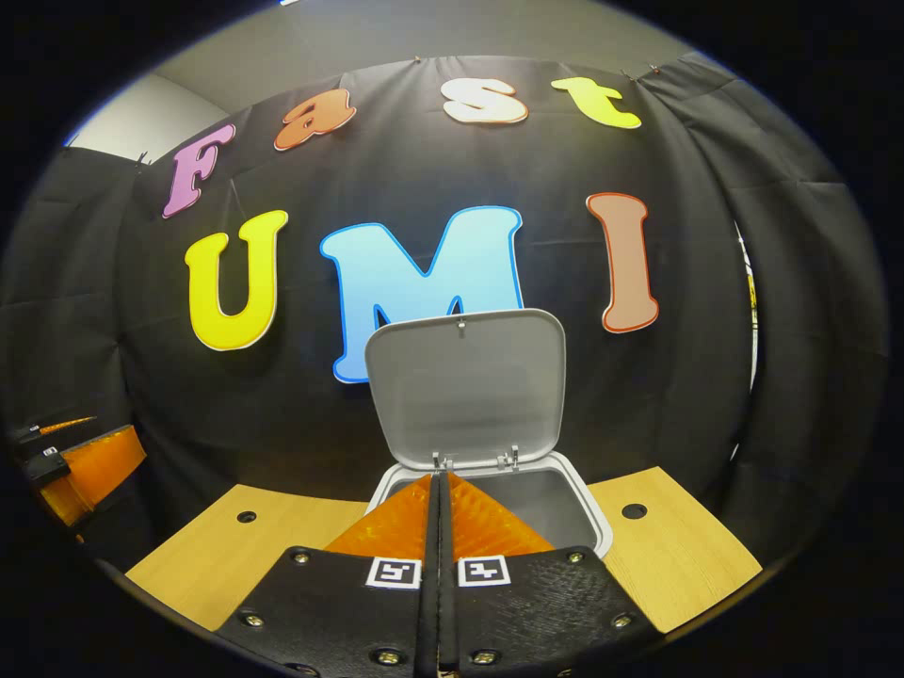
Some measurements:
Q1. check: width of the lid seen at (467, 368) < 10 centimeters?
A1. nope

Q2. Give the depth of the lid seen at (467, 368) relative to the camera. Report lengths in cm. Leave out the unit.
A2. 27.9

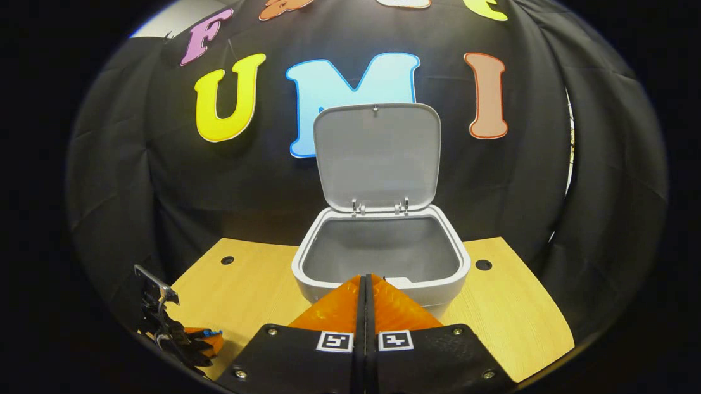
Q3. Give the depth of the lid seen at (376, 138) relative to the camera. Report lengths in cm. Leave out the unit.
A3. 27.7

